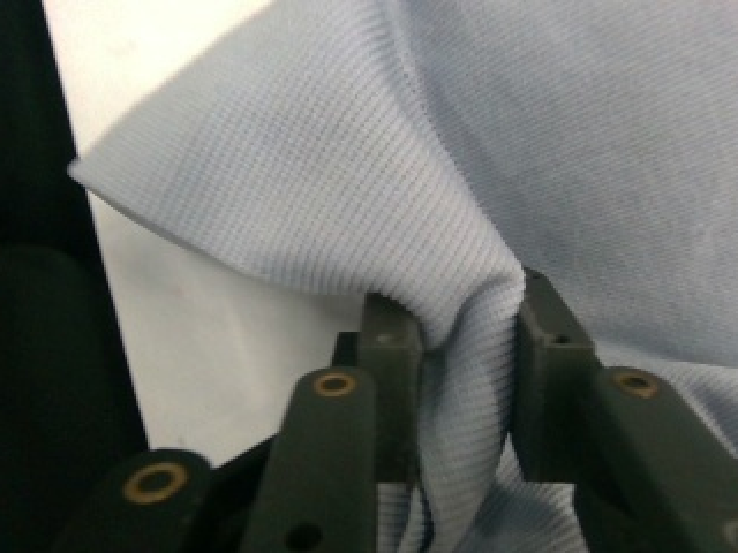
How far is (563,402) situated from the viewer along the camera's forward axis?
0.241 feet

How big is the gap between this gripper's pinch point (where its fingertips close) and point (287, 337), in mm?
43

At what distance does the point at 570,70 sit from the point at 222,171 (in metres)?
0.083

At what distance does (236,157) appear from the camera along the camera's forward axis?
0.271ft

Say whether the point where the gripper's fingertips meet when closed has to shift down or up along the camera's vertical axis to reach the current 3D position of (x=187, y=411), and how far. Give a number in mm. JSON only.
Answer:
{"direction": "down", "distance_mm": 26}

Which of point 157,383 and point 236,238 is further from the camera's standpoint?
point 157,383

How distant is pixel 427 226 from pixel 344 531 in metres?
0.050

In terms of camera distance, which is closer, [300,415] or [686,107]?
[300,415]

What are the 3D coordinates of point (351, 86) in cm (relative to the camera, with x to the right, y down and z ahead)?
(-0.3, -3.1, 8.2)

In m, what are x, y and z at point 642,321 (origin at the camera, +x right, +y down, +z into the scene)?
(0.060, 0.010, 0.105)

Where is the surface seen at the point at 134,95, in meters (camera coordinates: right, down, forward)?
(-0.055, -0.043, 0.123)

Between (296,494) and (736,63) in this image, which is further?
(736,63)

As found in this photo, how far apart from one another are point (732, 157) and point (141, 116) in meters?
0.110

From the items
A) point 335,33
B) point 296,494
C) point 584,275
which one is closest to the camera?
point 296,494

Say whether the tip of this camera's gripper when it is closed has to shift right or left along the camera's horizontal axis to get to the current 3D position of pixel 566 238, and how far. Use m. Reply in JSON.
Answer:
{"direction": "right", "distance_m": 0.024}

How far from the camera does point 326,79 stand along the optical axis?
8.1 cm

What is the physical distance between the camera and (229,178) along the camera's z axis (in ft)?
0.273

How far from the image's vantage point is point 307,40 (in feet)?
0.269

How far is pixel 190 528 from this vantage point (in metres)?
0.051

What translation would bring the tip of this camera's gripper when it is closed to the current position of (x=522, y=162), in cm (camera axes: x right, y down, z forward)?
(2.0, -3.4, 0.8)

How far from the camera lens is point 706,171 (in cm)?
9.4

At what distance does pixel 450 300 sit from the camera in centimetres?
8.5

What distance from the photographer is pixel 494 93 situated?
4.59 inches

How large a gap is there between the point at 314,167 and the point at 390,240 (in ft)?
0.057

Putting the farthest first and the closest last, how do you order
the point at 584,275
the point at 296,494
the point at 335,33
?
the point at 584,275, the point at 335,33, the point at 296,494

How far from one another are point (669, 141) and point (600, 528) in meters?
0.072

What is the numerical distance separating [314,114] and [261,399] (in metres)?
0.074
